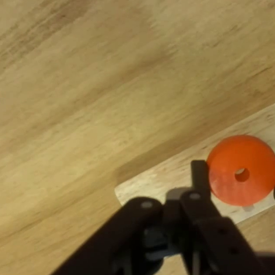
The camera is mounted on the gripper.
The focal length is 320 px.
Question: Distance between the orange disk seen at (242, 157) and the tabletop seen at (55, 51) please
I need it in m. Round it.
Answer: about 0.13 m

Question: I'd like to know which is nearer the camera: the orange disk seen at (242, 157) or the tabletop seen at (55, 51).
Answer: the orange disk

Question: please estimate depth for the surface at (196, 179)
I need it in m. Round it.
Answer: about 0.14 m

Question: How far into the scene is the surface at (74, 73), counting from the camera? I need it in m. Round it.
Answer: about 0.21 m

Question: The surface at (87, 21) and the surface at (190, 241): which is further from the camera?
Answer: the surface at (87, 21)

Question: Give an estimate of the distance between the surface at (87, 21) and the surface at (196, 179). I need it in m. Round it.
Answer: about 0.12 m

Question: Quick one: depth of the surface at (203, 100)? I need it in m. Round it.
Answer: about 0.19 m

Question: The surface at (160, 21) is how far from the camera? I need it in m. Round it.
Answer: about 0.19 m

